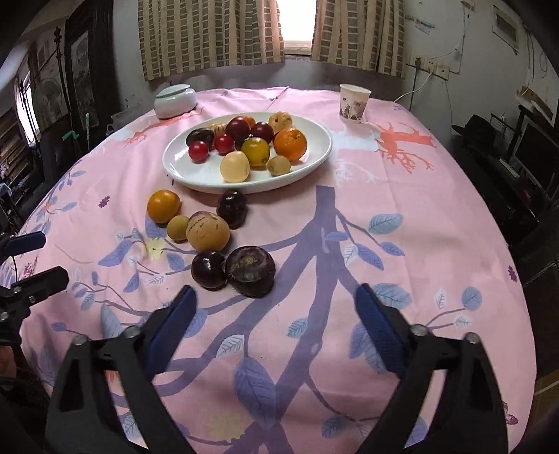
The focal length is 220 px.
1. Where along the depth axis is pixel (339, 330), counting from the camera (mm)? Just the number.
144
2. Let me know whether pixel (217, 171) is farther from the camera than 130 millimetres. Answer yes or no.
Yes
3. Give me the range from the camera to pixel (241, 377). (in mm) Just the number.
121
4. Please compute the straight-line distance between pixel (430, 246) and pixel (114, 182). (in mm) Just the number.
474
